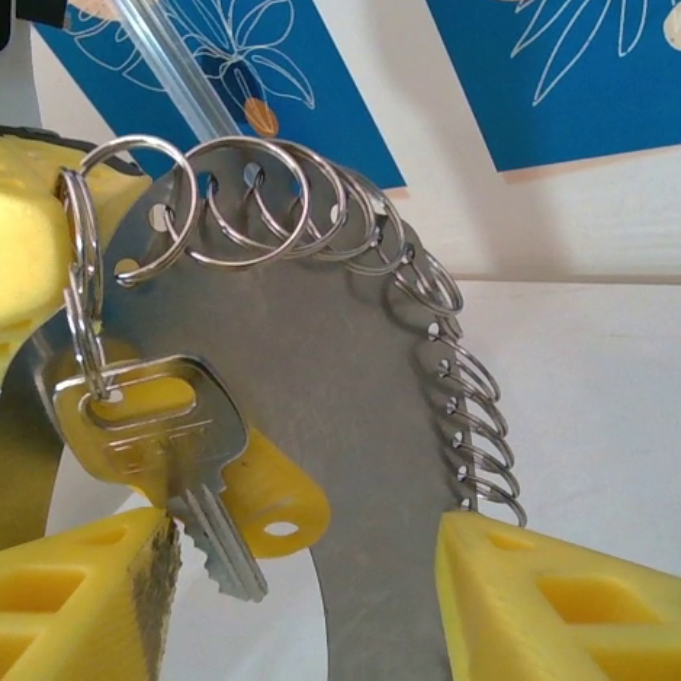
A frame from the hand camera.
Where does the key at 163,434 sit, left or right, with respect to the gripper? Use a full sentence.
Horizontally, the key at 163,434 is offset from the gripper to the left.
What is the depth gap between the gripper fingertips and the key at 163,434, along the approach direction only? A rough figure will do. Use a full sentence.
Measured along the approach axis, the fingertips are short of the key at 163,434 by 1 cm.
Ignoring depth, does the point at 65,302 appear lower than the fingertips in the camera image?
No.
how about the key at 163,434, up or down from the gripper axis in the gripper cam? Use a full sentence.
In this camera frame, the fingers aim at the key at 163,434 once they move up.
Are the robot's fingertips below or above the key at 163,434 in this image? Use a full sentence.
The robot's fingertips appear below the key at 163,434 in the image.
